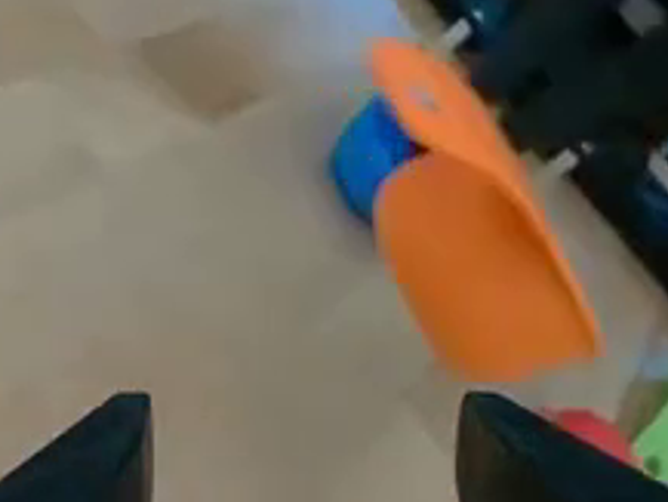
Query: Check whether the distance from the camera to the point at (567, 340) is below 60 centimetres.
Result: Yes
Query: Depth check: is the point at (374, 161) in front of the point at (35, 278) from the camera's point of view?
Result: No
Query: Give the depth of the point at (361, 343) relative to the camera. No need to be exact. Say it as you would aloud.
Result: Forty-three centimetres
Query: I'm trying to figure out if the point at (81, 7) or the point at (4, 401) is closer to the camera. Which?
Result: The point at (4, 401)
Query: Camera-to-point at (72, 161) range? No need to be exact. Say it as you would aloud.
Result: Thirty-seven centimetres
